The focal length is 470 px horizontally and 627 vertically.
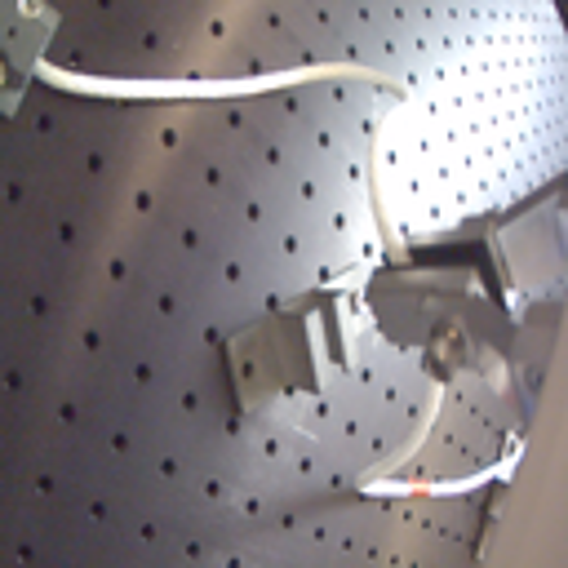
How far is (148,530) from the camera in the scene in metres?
0.193

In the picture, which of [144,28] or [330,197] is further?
[330,197]

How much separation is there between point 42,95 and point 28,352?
0.247 feet

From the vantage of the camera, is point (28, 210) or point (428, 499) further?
point (428, 499)

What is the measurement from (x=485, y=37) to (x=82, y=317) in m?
0.343

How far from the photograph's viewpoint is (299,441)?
237mm

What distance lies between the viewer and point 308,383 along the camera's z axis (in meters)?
0.212

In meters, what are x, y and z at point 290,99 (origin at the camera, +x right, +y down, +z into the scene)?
(0.001, -0.072, 0.231)

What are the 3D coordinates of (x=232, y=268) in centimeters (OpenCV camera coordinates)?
(-2.6, -0.7, 21.6)

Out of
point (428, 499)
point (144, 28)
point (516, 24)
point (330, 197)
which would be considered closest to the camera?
point (144, 28)

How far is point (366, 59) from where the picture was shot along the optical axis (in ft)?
0.851

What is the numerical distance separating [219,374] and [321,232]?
0.078m

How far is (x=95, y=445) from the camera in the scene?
0.576 feet

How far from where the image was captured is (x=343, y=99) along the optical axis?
0.249m

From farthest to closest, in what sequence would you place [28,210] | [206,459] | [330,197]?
[330,197], [206,459], [28,210]

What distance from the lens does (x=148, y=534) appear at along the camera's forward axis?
19.3 centimetres

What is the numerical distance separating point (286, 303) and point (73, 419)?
0.106m

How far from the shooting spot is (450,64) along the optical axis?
1.013 ft

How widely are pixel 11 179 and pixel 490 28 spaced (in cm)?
35.9

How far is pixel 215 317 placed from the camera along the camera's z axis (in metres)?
0.207

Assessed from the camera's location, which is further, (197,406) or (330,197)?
(330,197)

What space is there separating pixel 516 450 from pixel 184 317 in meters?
0.318

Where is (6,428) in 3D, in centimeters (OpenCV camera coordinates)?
(-10.8, 4.1, 15.4)
